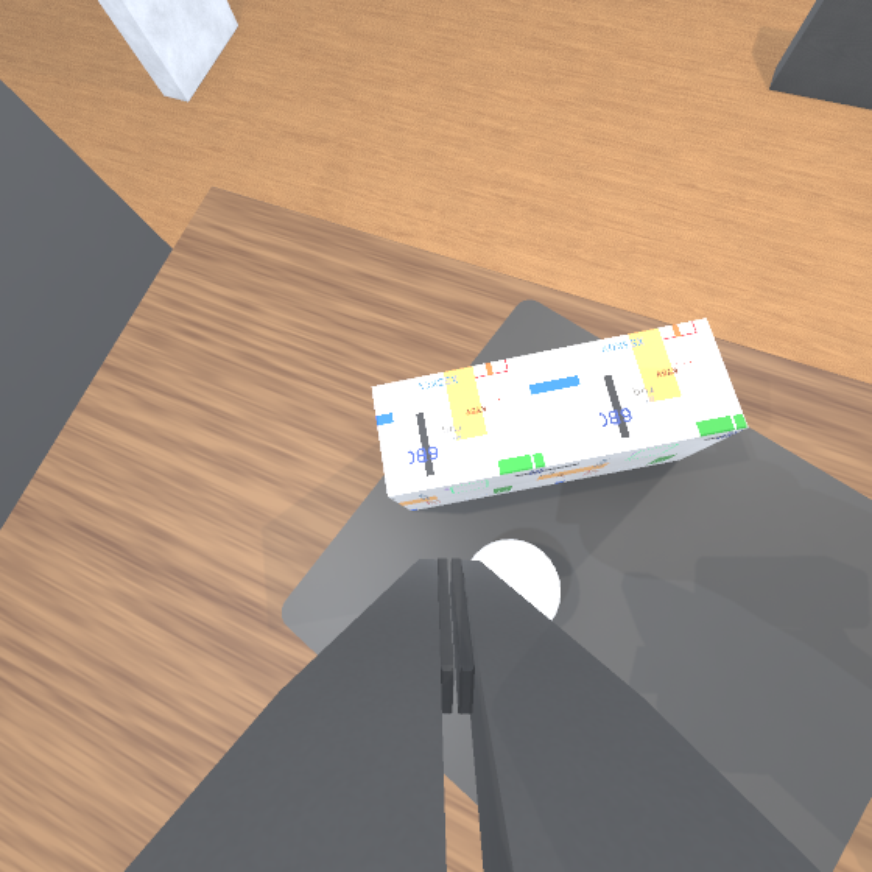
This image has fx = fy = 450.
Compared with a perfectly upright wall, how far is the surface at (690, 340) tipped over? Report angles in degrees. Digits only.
90
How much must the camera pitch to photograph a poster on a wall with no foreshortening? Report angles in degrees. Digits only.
74
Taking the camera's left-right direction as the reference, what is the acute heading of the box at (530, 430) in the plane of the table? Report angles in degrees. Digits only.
10
